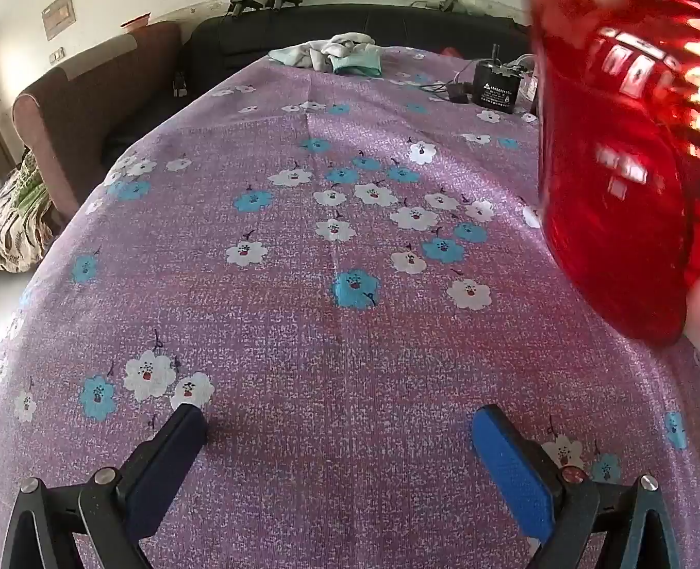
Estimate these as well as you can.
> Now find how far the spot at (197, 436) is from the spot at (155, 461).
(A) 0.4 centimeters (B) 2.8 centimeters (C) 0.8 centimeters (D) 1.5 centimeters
(B) 2.8 centimeters
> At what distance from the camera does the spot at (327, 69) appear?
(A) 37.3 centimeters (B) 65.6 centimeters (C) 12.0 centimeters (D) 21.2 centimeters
(A) 37.3 centimeters
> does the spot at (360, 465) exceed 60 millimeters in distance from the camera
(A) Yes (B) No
(A) Yes
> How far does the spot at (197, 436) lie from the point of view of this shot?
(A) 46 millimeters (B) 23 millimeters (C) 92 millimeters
(C) 92 millimeters
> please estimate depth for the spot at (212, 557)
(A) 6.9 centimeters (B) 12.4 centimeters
(A) 6.9 centimeters
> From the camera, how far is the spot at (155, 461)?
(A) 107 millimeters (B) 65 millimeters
(B) 65 millimeters
